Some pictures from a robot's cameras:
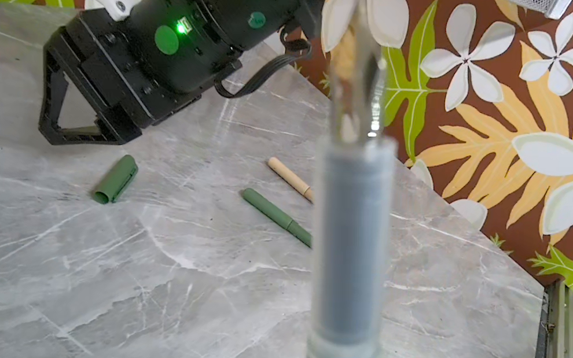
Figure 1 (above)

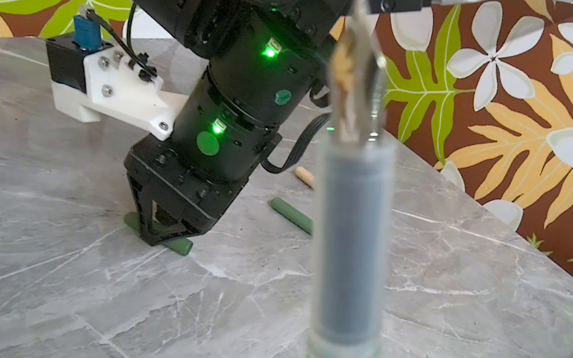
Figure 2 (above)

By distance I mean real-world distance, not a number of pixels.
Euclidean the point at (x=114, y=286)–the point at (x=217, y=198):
10.7 cm
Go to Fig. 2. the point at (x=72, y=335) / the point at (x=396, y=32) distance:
65.1 cm
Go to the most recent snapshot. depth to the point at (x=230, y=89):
23.7 cm
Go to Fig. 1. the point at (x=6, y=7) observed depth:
50.1 cm
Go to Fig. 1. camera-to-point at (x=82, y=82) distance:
26.2 cm
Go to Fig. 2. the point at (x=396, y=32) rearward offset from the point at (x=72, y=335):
44.5 cm
